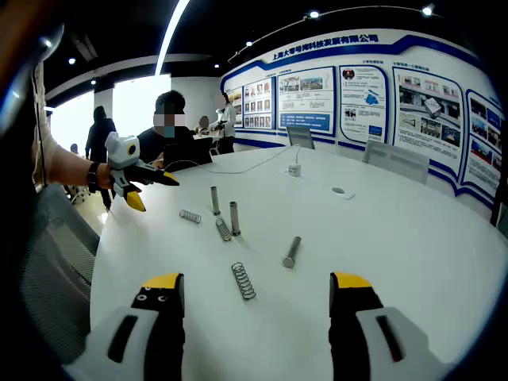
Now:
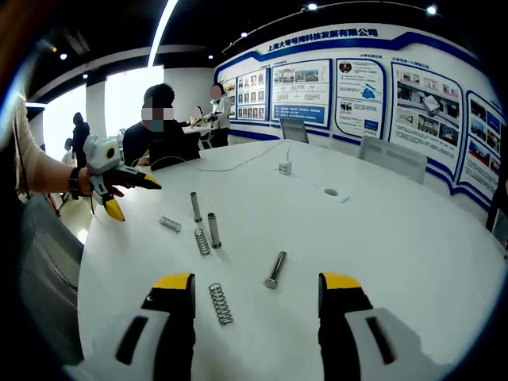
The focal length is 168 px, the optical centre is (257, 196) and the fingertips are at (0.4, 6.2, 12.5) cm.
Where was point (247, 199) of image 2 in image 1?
[261, 196]
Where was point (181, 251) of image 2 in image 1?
[201, 239]
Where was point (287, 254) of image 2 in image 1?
[301, 240]
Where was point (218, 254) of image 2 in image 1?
[238, 241]
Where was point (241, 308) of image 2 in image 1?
[261, 285]
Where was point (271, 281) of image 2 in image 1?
[288, 259]
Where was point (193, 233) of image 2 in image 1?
[214, 223]
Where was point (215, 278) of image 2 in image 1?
[236, 260]
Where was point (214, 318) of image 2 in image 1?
[236, 295]
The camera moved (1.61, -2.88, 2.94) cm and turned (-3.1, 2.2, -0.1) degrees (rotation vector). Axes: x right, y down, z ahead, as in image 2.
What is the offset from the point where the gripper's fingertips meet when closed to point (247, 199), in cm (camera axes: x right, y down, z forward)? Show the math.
Same point in image 1: (261, 196)
Lens distortion: small
With the camera's turn undone = (261, 196) rotated by (3.1, -2.2, 0.1) degrees = (255, 187)
Parallax in y = 187 - 199 = -12 px
Pixels from centre = 187 - 196 = -9 px
Depth = (focal length · move down - pixels from centre · move ahead) / parallax = (168 · (-2.88) - (-9) · 2.94) / (-12) = (-483.84 - (-26.46)) / (-12) = -457.38 / (-12) = 38.1 cm
Right of the camera = (x - centre x) · depth / focal length = (247 - 257) · 38.1 / 168 = -2.3 cm
Down from the camera = (y - centre y) · depth / focal length = (199 - 196) · 38.1 / 168 = 0.7 cm
Offset = (right, down, depth) - fingertips = (-2.3, 0.7, 38.1) - (0.4, 6.2, 12.5) = (-2.7, -5.5, 25.6) cm
Between the fingers? no
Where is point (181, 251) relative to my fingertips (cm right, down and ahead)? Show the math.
Same point in image 1: (201, 239)
Lens distortion: too large to triangulate
Depth by eye ≈ 23.1 cm
Right of the camera ≈ -11.7 cm
Down from the camera ≈ 8.4 cm
Offset = (right, down, depth) - fingertips = (-11.7, 8.4, 23.1) - (0.4, 6.2, 12.5) = (-12.1, 2.2, 10.6) cm
Between the fingers? no
